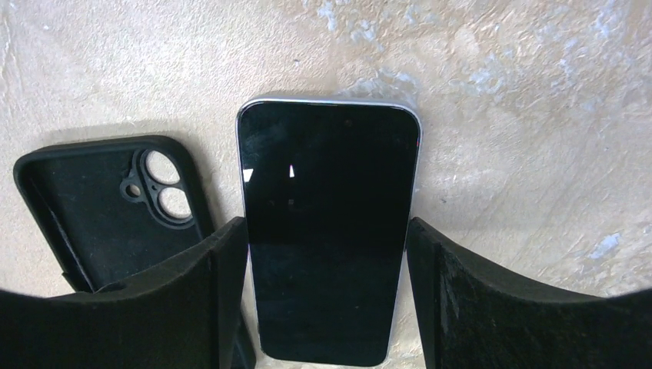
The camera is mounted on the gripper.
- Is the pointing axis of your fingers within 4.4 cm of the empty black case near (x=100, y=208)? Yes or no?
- no
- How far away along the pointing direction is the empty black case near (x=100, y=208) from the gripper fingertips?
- roughly 0.7 cm
